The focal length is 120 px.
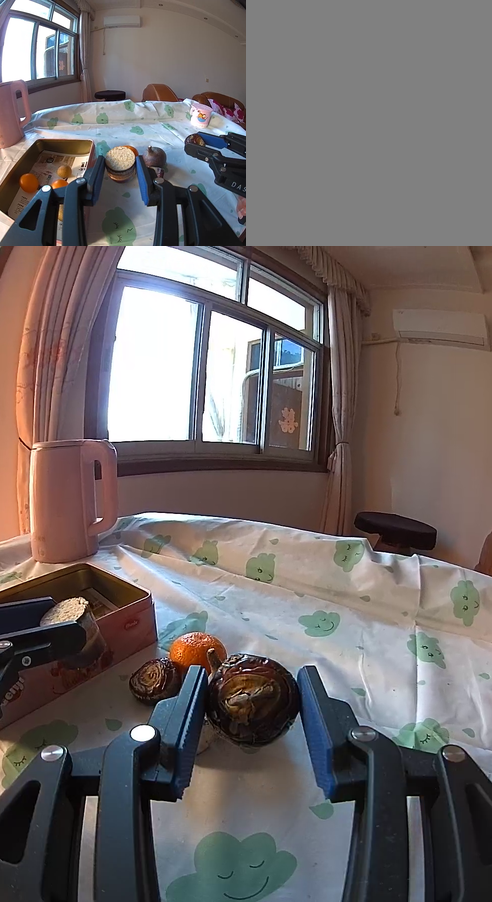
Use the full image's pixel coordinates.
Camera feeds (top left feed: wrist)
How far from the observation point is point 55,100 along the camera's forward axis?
1.46 m

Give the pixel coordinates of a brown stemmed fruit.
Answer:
(154, 157)

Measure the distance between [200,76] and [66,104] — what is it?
2922mm

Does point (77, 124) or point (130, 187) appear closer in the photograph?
point (130, 187)

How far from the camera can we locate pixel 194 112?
418 millimetres

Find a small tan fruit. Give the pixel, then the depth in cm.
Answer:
[64, 171], 17.4 cm

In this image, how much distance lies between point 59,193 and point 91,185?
0.083 ft

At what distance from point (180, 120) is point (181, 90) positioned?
231.1 cm

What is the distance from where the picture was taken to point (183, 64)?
211.7cm

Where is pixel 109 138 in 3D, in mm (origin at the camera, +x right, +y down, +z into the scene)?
(-36, 43, 312)

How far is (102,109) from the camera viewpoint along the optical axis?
43.0cm

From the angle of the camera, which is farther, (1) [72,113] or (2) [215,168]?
(1) [72,113]

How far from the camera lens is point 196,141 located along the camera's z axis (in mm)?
141

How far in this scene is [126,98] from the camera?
8.447 ft

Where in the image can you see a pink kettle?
(8,115)

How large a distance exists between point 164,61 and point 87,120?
7.998 feet

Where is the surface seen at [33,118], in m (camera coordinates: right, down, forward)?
(-0.355, -0.026, 0.362)

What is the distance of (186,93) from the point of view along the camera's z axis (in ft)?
7.75

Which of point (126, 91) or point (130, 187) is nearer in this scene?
point (130, 187)

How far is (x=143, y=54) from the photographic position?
215.8 centimetres

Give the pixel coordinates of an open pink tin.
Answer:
[47,149]
